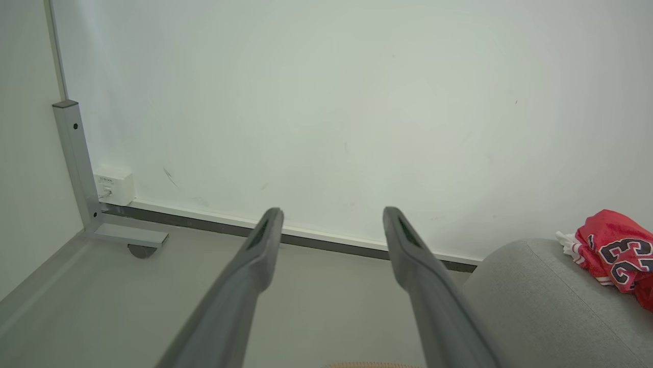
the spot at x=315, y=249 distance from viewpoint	83.7 cm
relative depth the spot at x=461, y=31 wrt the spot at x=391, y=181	-18.3 cm
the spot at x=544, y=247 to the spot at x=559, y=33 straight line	50.0 cm
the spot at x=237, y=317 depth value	6.7 cm
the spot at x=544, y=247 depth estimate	54.2 cm
